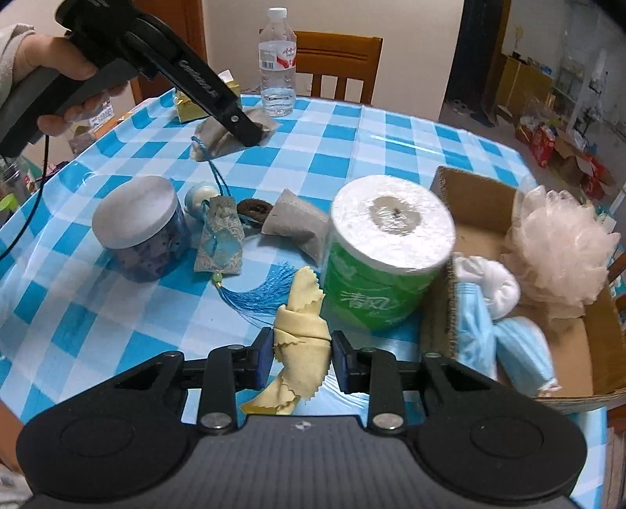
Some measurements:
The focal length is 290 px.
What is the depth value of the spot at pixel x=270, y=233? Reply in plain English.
From the viewpoint of this photo, the spot at pixel x=270, y=233 is 30.2cm away.
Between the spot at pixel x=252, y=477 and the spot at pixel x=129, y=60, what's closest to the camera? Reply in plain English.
Between the spot at pixel x=252, y=477 and the spot at pixel x=129, y=60, the one closer to the camera is the spot at pixel x=252, y=477.
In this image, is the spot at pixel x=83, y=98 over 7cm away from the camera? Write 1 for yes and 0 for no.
1
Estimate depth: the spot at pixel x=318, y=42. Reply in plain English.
The depth of the spot at pixel x=318, y=42 is 70.1cm.
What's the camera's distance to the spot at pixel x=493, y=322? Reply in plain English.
The depth of the spot at pixel x=493, y=322 is 22.8cm.
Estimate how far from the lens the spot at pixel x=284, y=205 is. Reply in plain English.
Measured from the camera, the spot at pixel x=284, y=205 is 30.6cm away.
